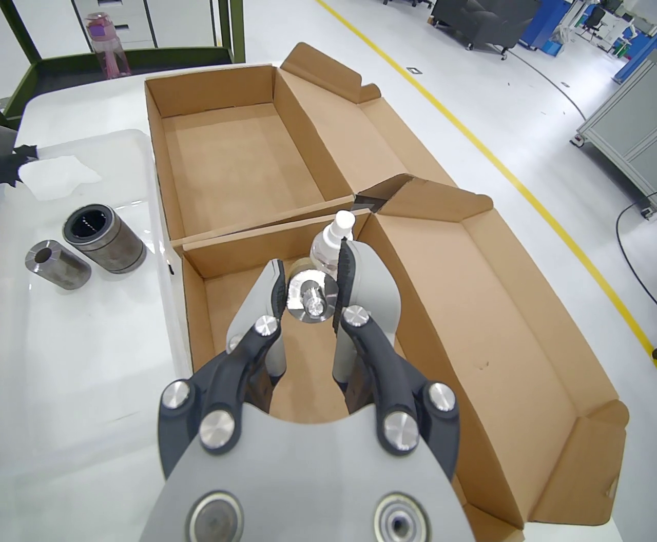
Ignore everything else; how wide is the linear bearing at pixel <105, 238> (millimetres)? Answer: 53
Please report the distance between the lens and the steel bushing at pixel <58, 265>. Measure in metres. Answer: 0.242
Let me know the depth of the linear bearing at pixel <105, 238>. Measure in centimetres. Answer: 24.0
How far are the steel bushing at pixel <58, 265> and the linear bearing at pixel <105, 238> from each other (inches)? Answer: 2.5
